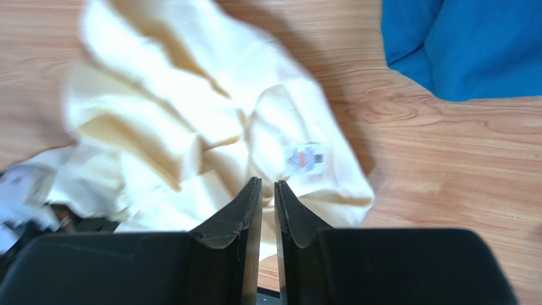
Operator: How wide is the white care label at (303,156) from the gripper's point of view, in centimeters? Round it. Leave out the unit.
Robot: 3
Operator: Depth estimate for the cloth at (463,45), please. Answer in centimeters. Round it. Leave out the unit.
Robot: 12
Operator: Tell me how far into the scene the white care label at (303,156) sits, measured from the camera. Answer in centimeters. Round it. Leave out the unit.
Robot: 22
